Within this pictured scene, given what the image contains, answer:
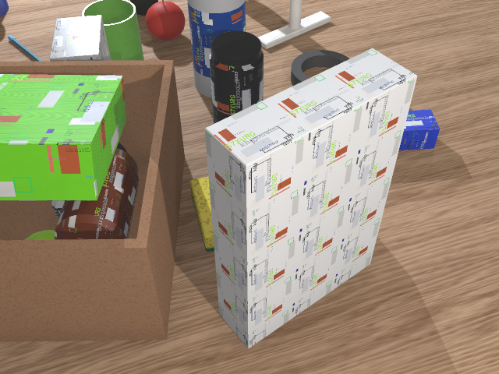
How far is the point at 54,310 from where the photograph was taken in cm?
59.9

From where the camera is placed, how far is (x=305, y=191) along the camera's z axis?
1.671ft

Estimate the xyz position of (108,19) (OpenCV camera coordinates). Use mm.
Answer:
(-240, -287, 979)

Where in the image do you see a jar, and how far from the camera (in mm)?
(235, 73), 794 mm

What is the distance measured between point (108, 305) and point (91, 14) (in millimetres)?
556

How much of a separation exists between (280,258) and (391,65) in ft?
0.68

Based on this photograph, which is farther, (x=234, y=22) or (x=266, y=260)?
(x=234, y=22)

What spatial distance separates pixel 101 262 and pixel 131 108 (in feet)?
0.96

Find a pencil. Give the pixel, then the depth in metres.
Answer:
(24, 48), 1.041 metres

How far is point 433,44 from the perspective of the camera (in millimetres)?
1058

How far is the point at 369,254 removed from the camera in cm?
69.5

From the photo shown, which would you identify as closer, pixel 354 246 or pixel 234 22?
pixel 354 246

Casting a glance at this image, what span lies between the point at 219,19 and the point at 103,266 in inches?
17.79

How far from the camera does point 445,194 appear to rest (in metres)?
0.80

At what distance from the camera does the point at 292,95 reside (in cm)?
49.1

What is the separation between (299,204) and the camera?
51.7cm

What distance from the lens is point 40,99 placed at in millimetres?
617

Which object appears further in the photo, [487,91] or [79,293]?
[487,91]

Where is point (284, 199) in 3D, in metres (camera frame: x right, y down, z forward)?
(0.031, 0.011, 0.496)
